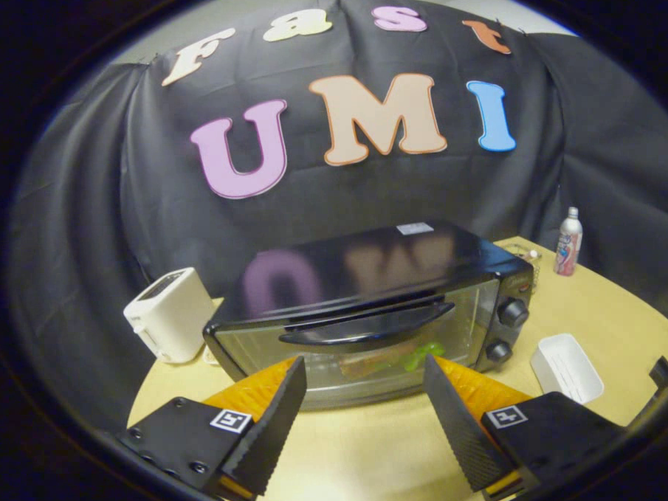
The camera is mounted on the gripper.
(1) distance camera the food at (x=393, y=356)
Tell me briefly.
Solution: About 216 millimeters from the camera.
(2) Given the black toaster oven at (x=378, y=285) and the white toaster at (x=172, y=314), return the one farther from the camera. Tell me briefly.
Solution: The white toaster, by depth.
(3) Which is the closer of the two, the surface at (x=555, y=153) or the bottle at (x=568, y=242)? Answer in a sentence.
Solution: The bottle at (x=568, y=242) is closer to the camera.
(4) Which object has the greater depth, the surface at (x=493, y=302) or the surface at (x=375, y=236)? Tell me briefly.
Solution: Looks like the surface at (x=375, y=236).
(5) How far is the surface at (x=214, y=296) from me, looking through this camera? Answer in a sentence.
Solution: I'd estimate 737 millimeters.
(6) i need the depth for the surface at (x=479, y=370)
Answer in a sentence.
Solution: I'd say 238 millimeters.
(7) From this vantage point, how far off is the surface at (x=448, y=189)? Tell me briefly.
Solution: About 629 millimeters from the camera.
